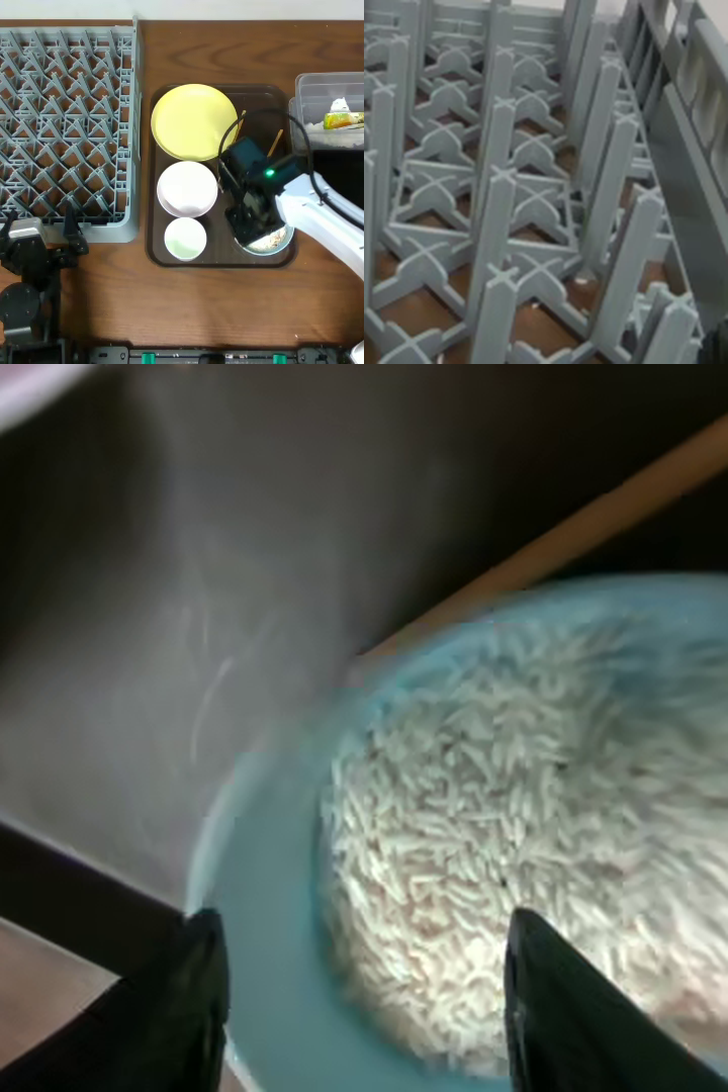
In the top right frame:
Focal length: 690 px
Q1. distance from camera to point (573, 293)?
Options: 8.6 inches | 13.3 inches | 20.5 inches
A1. 13.3 inches

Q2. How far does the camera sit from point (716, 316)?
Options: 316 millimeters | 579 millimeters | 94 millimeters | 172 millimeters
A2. 316 millimeters

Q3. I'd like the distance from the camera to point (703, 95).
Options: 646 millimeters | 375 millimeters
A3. 375 millimeters

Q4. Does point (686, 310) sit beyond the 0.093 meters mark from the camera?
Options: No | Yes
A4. Yes

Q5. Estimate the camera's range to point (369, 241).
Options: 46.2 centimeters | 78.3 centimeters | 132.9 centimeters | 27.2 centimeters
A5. 27.2 centimeters

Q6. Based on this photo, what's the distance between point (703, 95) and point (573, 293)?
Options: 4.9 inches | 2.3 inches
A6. 4.9 inches

